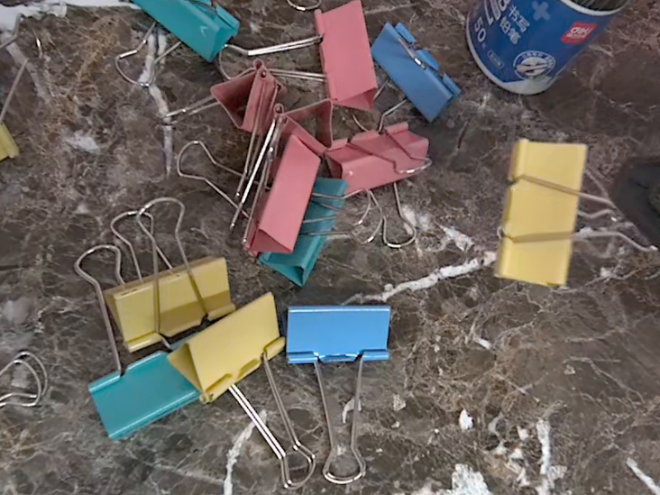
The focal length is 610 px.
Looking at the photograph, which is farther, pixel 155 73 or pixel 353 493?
pixel 155 73

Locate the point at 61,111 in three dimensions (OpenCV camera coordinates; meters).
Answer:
(-0.124, -0.057, 0.308)

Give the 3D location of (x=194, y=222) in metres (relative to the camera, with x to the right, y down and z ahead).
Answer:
(-0.064, -0.009, 0.305)

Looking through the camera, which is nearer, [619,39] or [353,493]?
[353,493]

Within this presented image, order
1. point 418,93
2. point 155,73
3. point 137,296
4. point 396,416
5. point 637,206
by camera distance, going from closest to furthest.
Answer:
point 637,206
point 137,296
point 396,416
point 155,73
point 418,93

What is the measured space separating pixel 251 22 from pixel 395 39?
0.078 meters

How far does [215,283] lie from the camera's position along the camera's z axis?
0.282 meters

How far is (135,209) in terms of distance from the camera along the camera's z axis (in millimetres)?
301

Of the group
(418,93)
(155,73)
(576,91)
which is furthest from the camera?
(576,91)

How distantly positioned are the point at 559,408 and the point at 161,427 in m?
0.206

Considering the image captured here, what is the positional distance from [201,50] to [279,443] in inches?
7.41

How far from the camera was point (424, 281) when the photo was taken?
322 mm

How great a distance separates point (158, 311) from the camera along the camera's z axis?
268 millimetres

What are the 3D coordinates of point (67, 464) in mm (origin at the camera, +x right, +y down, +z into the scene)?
(-110, 87, 259)

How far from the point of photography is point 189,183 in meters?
0.312

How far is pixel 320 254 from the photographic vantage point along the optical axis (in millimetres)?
314

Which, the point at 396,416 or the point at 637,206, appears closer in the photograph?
the point at 637,206

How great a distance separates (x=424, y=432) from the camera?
29.6 centimetres

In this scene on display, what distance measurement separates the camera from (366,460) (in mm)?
285

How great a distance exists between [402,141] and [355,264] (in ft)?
0.212

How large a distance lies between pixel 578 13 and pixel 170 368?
0.834 ft

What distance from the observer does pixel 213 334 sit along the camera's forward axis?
26.0 cm

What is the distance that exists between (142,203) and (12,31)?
97 mm
